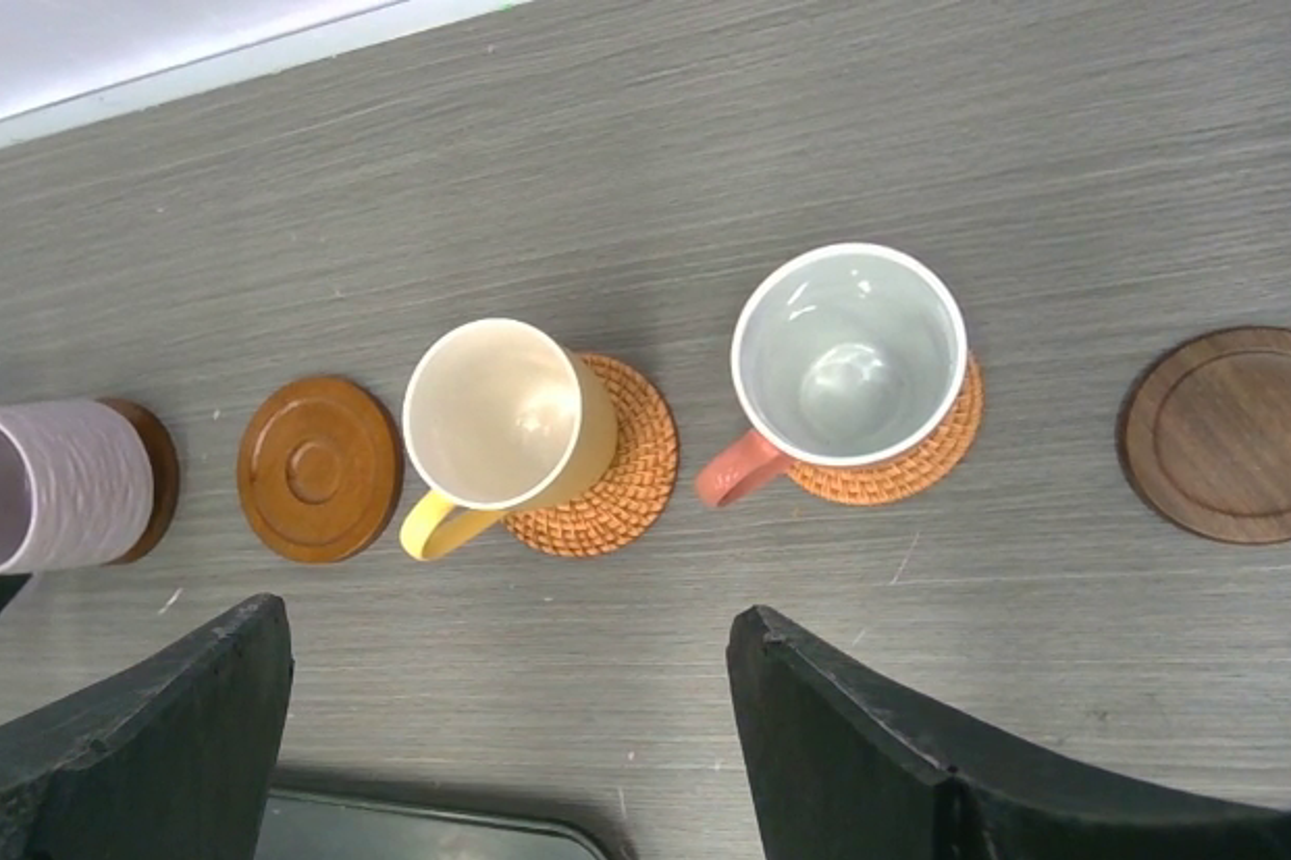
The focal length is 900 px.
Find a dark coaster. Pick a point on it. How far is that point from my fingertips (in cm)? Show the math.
Where the fingertips would meet: at (507, 618), depth ≈ 14.9 cm
Dark coaster: at (1254, 431), depth ≈ 36.8 cm
Ahead = object depth - fingertip depth = 36.8 - 14.9 = 21.9 cm
Right of the fingertips ≈ 30.5 cm
Down from the fingertips ≈ -5.1 cm
Distance = √(ahead² + right² + down²) = √(21.9² + 30.5² + (-5.1)²) = 37.9 cm
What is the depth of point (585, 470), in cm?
40.4
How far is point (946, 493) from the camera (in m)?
0.415
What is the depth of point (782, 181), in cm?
44.6
